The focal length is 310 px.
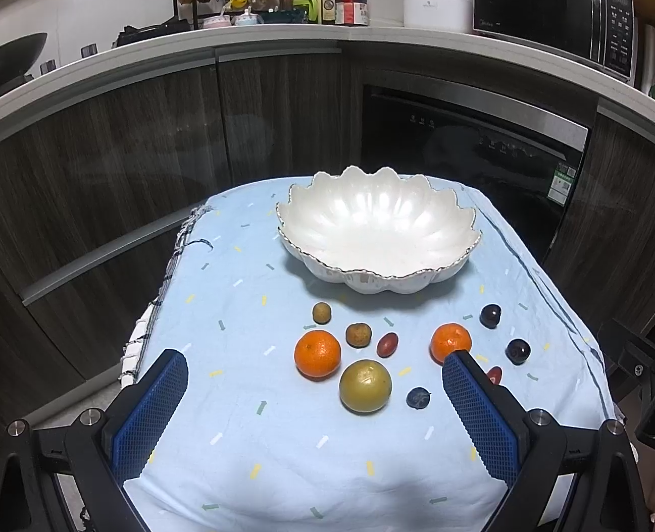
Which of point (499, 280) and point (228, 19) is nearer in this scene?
point (499, 280)

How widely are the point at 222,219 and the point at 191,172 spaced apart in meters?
0.197

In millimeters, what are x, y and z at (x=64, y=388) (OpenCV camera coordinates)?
(-737, 353, 585)

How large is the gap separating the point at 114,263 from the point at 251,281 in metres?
0.414

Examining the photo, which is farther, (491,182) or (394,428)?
(491,182)

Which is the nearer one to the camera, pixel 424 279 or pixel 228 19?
pixel 424 279

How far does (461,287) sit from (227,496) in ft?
1.213

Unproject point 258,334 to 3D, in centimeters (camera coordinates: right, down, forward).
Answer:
(-7.7, 7.8, 33.9)

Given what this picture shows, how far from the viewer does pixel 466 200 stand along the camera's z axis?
563 millimetres

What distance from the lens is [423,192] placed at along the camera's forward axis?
1.634 ft

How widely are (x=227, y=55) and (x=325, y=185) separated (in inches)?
14.56

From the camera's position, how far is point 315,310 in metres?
0.350

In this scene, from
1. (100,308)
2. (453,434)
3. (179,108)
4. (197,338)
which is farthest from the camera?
(100,308)

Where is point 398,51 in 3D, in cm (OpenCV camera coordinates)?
(18.1, -52.6, 61.4)

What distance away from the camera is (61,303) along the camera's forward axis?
51.1cm

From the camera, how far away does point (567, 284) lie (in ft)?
1.793

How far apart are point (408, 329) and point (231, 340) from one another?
0.665ft

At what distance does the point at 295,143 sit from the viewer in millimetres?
767

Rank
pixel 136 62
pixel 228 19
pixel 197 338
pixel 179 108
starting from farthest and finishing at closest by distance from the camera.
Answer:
pixel 228 19
pixel 179 108
pixel 136 62
pixel 197 338

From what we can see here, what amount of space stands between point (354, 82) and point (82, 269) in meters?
0.847

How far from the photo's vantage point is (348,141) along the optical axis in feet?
2.915

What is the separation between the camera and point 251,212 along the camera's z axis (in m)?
0.539

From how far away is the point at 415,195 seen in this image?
0.506m
